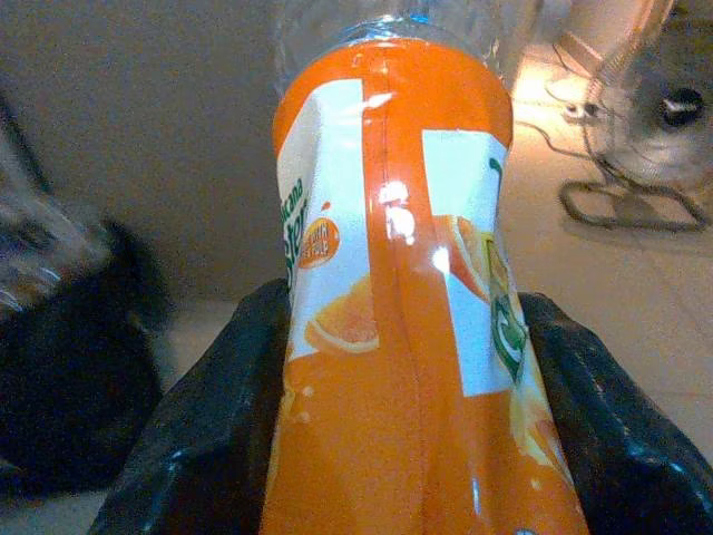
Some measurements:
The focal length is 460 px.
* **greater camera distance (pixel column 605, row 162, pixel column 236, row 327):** Pixel column 605, row 162
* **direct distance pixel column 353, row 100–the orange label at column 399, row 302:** 35 millimeters
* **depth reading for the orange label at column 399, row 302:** 65 millimeters
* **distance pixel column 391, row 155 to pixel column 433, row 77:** 18 millimeters
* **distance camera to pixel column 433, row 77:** 77 millimeters
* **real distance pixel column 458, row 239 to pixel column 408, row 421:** 27 millimeters
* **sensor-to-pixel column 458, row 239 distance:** 67 millimeters
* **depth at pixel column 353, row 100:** 76 millimeters
